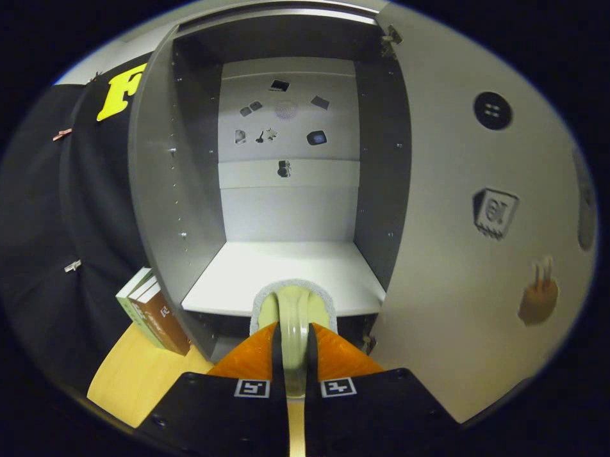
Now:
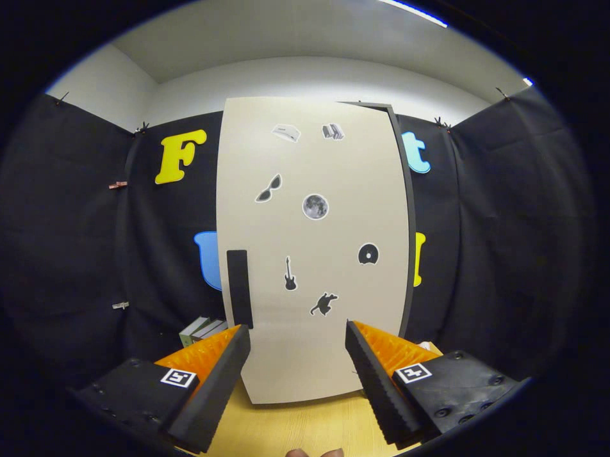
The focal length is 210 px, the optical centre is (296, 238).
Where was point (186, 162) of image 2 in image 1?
[130, 92]
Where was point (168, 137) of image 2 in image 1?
[117, 76]
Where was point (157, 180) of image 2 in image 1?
[99, 117]
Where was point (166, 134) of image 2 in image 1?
[116, 74]
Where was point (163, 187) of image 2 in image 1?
[104, 122]
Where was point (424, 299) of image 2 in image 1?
hidden
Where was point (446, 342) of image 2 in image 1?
hidden
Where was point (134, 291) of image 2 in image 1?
[84, 246]
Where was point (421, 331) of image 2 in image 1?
hidden
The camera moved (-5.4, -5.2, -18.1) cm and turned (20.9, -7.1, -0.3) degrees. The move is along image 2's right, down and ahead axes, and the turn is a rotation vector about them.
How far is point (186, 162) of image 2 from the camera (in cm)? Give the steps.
Match in image 1: (130, 92)
Lens distortion: too large to triangulate
Estimated depth ≈ 86.1 cm
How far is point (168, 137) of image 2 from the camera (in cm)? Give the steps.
Match in image 1: (117, 76)
Lens distortion: too large to triangulate
Estimated depth ≈ 84.8 cm
